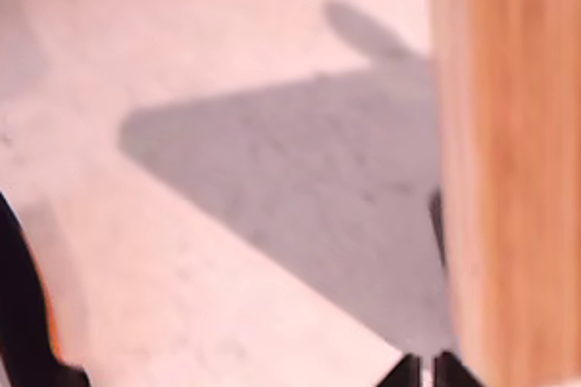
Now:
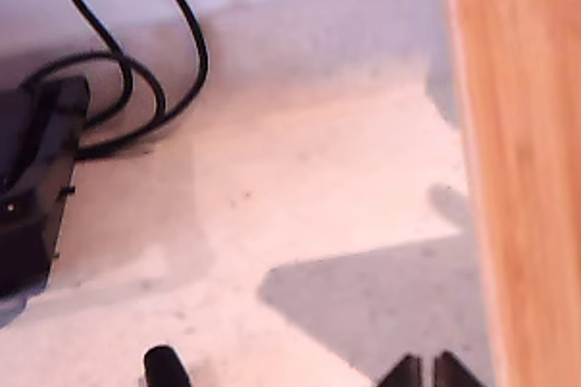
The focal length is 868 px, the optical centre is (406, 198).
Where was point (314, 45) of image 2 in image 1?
out of view
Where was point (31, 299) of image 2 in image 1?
out of view
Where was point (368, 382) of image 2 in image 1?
[253, 238]
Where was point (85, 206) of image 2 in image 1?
out of view
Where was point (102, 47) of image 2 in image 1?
out of view
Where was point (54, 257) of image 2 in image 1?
out of view
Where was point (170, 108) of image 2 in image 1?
out of view
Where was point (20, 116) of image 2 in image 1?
out of view
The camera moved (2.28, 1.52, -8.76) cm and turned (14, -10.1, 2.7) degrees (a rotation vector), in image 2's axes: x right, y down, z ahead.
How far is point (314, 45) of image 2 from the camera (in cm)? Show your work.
Same point in image 1: out of view, so can't triangulate
Depth ~ 76.6 cm
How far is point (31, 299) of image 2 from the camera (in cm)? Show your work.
Same point in image 1: out of view, so can't triangulate
Depth ~ 57.6 cm
